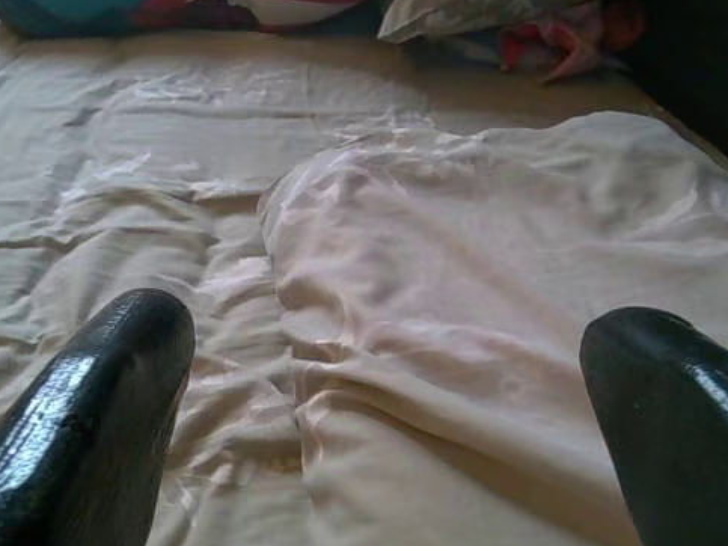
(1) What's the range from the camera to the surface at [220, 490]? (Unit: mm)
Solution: The surface at [220, 490] sits about 389 mm away.
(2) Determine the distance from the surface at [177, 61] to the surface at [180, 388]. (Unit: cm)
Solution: ~89.9 cm
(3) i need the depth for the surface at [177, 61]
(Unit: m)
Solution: Maybe 0.895 m.
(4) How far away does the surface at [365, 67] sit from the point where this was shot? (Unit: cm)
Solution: 91.6 cm, roughly.
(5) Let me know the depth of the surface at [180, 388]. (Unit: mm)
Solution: Approximately 97 mm.
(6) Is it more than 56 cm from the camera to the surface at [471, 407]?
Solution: nope
